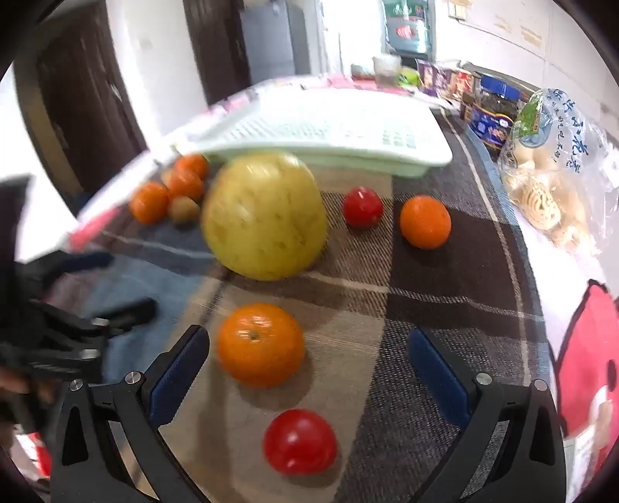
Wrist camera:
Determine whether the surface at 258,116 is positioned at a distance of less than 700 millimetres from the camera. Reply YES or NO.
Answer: YES
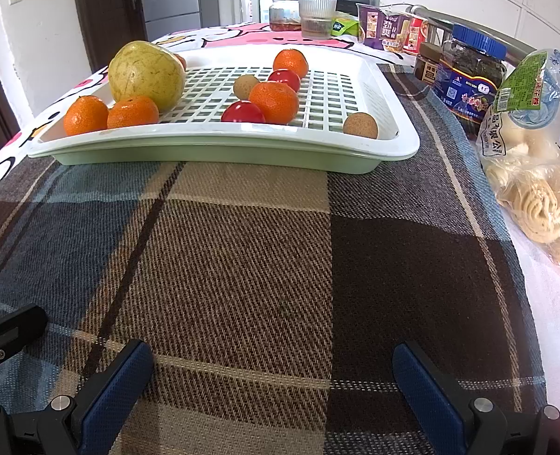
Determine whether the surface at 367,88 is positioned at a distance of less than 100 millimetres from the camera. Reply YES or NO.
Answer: NO
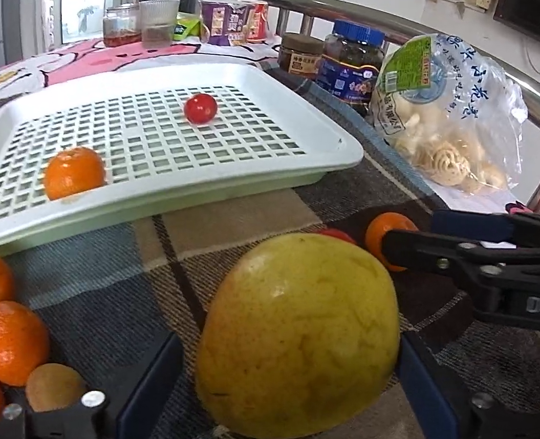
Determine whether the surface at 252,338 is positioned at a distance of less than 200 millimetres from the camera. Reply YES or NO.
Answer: YES
